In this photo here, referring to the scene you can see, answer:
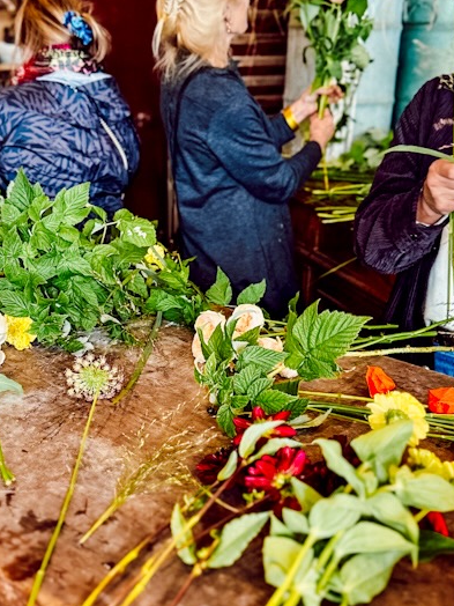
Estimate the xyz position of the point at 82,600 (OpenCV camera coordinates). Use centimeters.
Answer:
(-15, 31, 88)

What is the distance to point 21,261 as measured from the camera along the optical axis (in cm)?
145

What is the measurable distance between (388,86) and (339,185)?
0.43 meters

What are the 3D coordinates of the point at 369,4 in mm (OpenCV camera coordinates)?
(469, -990, 2870)

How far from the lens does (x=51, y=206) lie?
1500 mm

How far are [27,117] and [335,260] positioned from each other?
108 centimetres

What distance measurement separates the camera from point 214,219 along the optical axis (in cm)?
261

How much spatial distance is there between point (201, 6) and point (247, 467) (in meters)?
1.71

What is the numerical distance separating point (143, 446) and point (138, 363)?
287 millimetres

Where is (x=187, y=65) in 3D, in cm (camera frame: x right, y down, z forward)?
(-12, -69, 248)

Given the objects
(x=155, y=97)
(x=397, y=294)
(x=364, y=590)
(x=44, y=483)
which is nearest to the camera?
(x=364, y=590)

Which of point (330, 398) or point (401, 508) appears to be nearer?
point (401, 508)

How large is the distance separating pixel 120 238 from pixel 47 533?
661mm

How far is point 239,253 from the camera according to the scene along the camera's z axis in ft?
8.65

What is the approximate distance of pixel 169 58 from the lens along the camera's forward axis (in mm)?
2525

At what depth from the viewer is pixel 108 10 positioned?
418 cm

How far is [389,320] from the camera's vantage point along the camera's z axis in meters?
1.92

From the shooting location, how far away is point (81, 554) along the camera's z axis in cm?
95

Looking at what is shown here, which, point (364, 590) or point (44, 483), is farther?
point (44, 483)

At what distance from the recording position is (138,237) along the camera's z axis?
150 cm

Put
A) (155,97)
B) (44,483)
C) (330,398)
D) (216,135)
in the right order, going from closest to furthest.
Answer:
1. (44,483)
2. (330,398)
3. (216,135)
4. (155,97)

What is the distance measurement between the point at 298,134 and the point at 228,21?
718mm

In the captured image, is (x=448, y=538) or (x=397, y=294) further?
(x=397, y=294)
